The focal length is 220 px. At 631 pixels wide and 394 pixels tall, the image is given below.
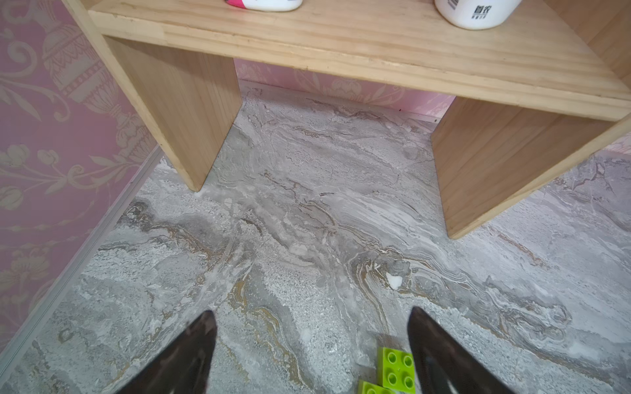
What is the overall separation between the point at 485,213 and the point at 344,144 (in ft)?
0.755

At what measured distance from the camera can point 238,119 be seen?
1.372 feet

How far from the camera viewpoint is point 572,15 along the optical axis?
0.194m

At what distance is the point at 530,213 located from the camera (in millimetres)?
356

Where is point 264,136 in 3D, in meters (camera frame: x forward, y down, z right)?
(0.400, -0.097, -0.089)

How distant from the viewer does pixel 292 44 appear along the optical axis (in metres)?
0.150

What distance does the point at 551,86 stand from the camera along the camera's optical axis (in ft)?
0.474

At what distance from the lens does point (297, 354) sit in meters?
0.239

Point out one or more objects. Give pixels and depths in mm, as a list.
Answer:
- green square brick (397, 369): 223 mm

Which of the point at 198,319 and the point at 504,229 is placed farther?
the point at 504,229

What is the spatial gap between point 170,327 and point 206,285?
51 millimetres

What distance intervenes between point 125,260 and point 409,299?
35.7 cm

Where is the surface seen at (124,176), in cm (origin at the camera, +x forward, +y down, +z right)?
(37.2, -2.7, -31.8)

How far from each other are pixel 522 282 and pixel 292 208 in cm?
32.7

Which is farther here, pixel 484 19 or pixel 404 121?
pixel 404 121

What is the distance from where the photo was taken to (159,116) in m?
0.231

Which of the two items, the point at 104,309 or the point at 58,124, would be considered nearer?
the point at 104,309

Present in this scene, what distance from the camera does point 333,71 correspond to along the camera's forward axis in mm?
157
